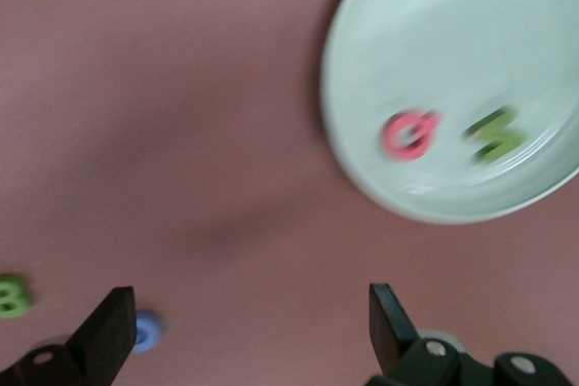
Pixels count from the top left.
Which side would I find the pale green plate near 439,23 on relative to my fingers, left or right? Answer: I'd say right.
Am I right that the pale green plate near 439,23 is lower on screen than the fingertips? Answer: No.
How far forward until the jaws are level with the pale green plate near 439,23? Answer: 92mm in the pointing direction.
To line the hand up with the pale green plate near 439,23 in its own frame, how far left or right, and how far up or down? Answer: Move the gripper 110mm to the right and 126mm up.
